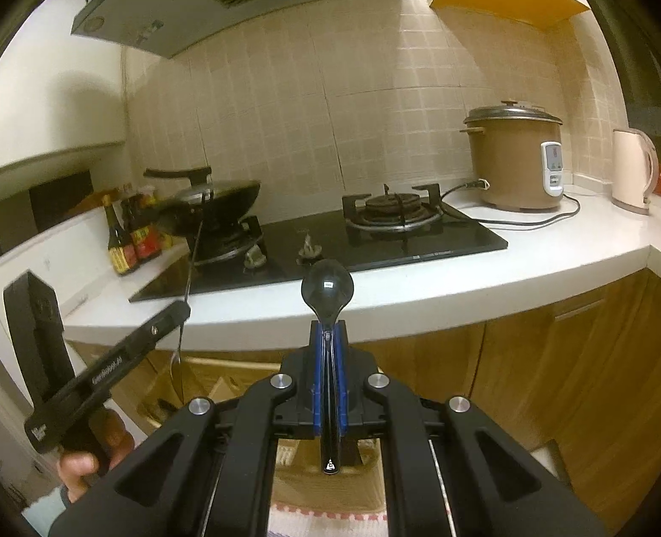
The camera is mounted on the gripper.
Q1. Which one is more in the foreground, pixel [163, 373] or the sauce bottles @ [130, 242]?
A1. Pixel [163, 373]

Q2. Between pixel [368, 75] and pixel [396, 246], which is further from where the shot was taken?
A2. Pixel [368, 75]

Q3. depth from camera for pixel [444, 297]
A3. 27.1 centimetres

